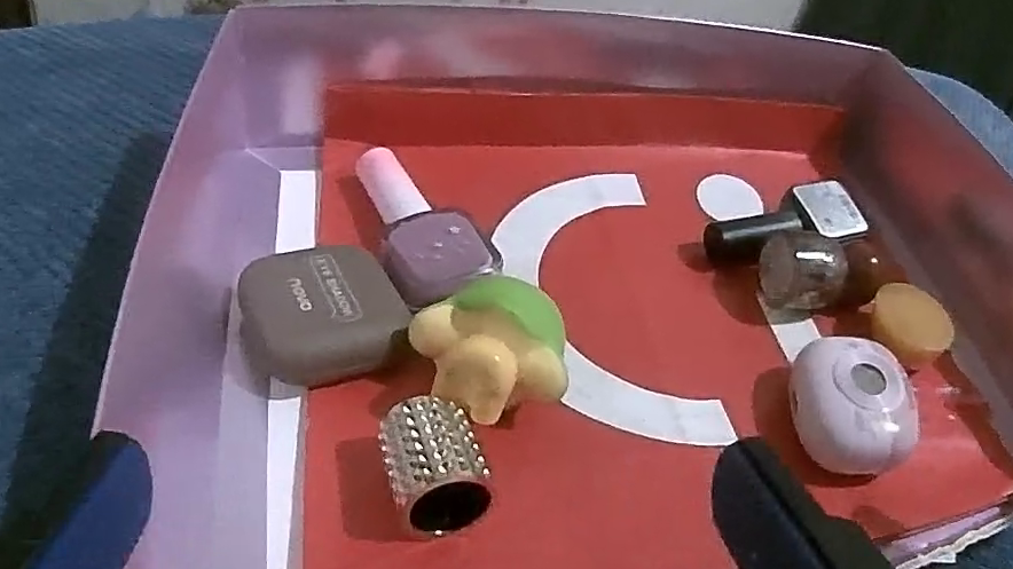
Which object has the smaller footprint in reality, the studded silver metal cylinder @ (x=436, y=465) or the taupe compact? studded silver metal cylinder
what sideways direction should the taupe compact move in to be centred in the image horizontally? right
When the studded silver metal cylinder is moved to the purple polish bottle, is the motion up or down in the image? up
